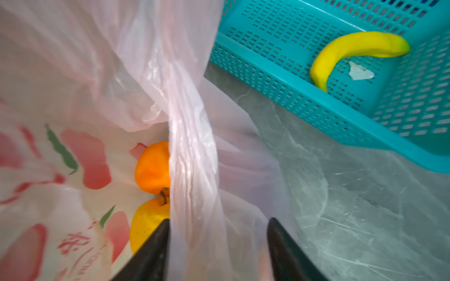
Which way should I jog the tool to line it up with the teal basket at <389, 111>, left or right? right
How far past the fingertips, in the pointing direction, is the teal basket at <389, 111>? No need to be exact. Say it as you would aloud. fourteen centimetres
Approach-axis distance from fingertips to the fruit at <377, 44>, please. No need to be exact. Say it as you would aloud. twenty-one centimetres
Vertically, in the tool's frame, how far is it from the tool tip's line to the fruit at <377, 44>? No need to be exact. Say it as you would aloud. ten centimetres up
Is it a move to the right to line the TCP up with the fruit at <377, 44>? yes
